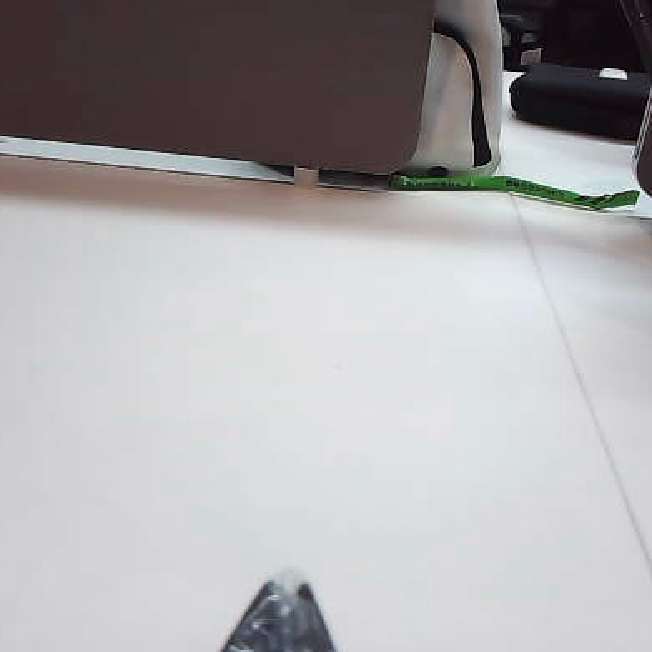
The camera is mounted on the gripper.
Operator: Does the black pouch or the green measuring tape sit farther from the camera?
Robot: The black pouch is deeper.
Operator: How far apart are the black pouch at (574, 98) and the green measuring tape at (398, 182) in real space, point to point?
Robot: My estimate is 0.391 m.
